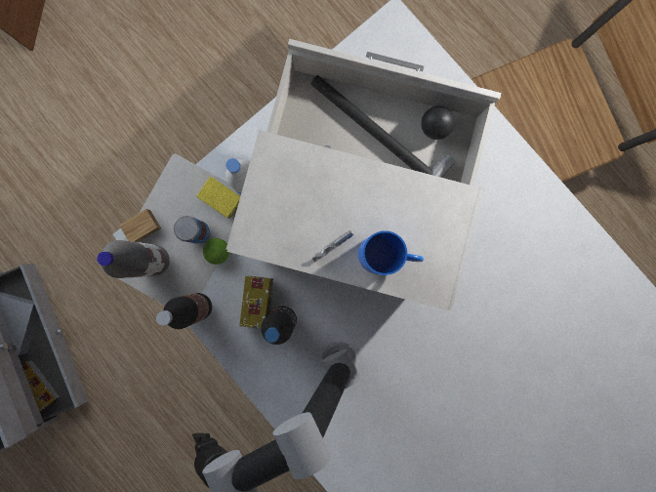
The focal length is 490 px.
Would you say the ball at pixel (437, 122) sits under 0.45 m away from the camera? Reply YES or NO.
NO
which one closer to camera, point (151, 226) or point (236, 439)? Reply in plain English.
Comparing point (151, 226) with point (236, 439), the nearer to the camera is point (151, 226).
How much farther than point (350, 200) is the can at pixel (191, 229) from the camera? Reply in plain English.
The camera's distance to the can at pixel (191, 229) is greater than its distance to point (350, 200) by 0.31 m.
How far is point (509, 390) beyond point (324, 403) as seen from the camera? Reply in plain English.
Relative to point (324, 403), point (509, 390) is further back by 0.44 m.
